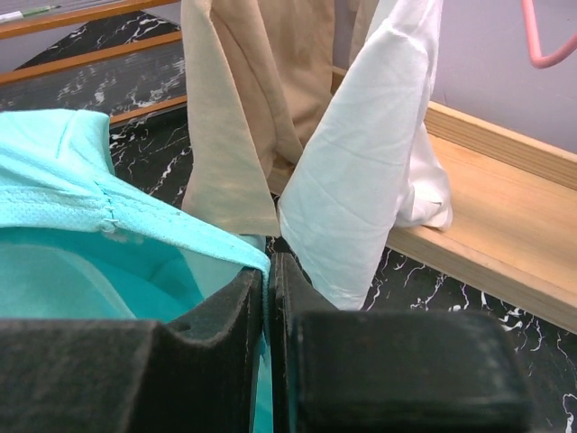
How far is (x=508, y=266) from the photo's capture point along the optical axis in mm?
402

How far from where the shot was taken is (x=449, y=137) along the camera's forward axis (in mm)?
556

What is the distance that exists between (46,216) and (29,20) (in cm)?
46.7

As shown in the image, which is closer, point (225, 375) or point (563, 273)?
point (225, 375)

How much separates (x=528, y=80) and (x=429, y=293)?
1.075ft

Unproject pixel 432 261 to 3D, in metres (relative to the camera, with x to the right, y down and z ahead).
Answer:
(0.180, 0.052, 0.445)

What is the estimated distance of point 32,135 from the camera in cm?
13.8

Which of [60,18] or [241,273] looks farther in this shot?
[60,18]

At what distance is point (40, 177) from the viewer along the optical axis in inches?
4.68

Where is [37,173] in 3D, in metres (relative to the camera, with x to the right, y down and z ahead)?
(-0.086, -0.016, 0.120)

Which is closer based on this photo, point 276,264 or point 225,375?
point 225,375

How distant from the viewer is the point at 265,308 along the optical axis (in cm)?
11.8

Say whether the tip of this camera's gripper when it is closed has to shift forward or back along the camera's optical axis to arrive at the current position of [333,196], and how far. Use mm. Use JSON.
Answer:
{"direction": "forward", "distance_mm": 56}

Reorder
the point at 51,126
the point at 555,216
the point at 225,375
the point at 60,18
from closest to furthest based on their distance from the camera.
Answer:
1. the point at 225,375
2. the point at 51,126
3. the point at 60,18
4. the point at 555,216

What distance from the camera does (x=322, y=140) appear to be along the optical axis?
0.593ft

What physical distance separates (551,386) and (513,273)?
1.434 ft

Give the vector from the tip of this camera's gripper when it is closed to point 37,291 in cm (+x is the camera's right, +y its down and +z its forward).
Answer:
(-10.5, 1.6, 0.8)

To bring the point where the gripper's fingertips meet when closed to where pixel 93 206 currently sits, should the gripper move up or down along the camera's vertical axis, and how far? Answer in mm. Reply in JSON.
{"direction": "up", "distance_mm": 21}

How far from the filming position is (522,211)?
49.9 centimetres

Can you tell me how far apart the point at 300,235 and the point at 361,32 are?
322mm

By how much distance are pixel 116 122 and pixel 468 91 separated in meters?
0.54

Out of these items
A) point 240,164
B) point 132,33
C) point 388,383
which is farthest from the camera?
point 132,33

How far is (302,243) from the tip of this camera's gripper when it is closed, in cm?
12.6

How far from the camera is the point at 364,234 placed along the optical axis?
214 mm

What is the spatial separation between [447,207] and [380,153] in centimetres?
33.5

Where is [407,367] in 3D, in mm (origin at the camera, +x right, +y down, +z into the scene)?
(11, 13, 32)

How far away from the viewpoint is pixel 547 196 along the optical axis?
1.681 ft
